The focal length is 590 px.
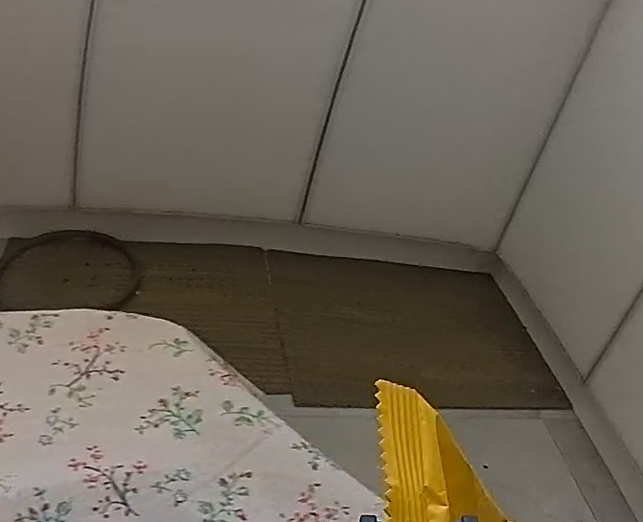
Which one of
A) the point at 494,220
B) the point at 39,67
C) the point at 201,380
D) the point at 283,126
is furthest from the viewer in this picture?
the point at 494,220

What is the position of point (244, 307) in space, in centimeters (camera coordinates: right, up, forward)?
(-12.6, -7.4, 96.4)

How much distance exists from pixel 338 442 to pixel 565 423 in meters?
0.406

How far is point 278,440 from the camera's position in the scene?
1.335ft

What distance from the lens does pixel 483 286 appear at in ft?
3.904

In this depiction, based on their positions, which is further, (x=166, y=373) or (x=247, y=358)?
(x=247, y=358)

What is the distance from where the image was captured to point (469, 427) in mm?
838

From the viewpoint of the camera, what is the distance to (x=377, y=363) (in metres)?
0.919

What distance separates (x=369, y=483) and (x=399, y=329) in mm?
343

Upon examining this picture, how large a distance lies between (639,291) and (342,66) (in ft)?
1.865

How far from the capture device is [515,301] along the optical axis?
1148 millimetres

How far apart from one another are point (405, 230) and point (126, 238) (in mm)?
517

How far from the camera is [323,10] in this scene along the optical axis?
0.856 meters

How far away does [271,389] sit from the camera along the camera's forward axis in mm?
826

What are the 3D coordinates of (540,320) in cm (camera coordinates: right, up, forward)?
(40.6, -10.3, 104.3)

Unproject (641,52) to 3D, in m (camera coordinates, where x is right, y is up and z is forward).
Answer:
(0.481, 0.361, 0.805)

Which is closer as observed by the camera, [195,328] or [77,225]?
[195,328]

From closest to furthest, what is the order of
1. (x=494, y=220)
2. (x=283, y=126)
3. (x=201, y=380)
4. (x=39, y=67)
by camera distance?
(x=201, y=380) → (x=39, y=67) → (x=283, y=126) → (x=494, y=220)

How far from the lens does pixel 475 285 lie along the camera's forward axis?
1.183 metres

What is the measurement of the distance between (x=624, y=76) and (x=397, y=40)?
14.44 inches

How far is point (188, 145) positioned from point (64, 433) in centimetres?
64.9

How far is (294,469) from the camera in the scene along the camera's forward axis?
0.389 m

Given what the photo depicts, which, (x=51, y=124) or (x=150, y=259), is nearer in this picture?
(x=51, y=124)
